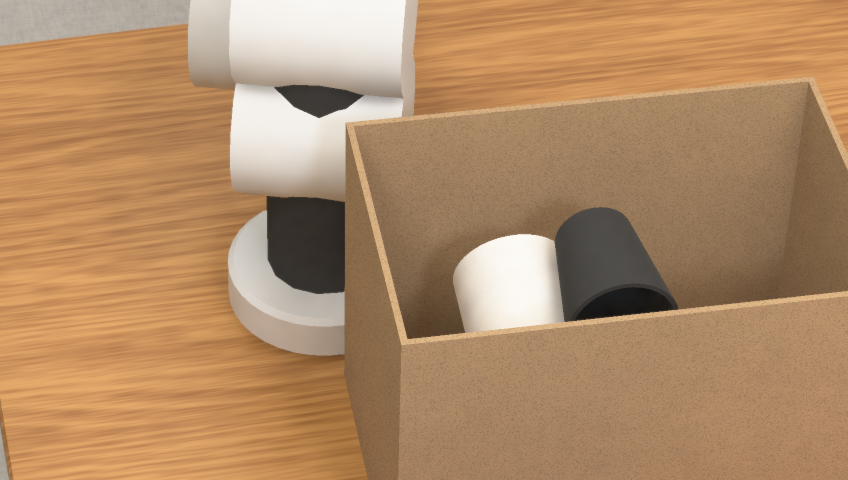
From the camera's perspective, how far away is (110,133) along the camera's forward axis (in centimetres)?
212.9

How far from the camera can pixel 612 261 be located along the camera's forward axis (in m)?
1.738

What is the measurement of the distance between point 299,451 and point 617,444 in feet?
0.816

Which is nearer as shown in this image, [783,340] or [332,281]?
[783,340]

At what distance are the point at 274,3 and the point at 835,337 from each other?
15.88 inches

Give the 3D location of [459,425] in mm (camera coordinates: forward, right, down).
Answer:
(1708, 21, 109)

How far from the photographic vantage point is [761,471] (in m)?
1.784

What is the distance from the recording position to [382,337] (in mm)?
1734

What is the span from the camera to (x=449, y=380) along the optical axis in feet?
5.517

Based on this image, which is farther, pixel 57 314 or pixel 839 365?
pixel 57 314

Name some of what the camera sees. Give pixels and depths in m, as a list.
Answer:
- cup (606, 268): 1.734 m

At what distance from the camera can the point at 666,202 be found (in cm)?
189.0

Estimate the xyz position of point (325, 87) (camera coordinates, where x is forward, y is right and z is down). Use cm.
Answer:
(184.3, -6.2, -9.7)

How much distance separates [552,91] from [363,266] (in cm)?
43.0

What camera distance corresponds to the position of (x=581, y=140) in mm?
1840

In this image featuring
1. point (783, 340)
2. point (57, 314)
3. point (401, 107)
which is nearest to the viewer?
point (783, 340)

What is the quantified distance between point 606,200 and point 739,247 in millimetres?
108

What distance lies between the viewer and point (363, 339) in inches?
71.86
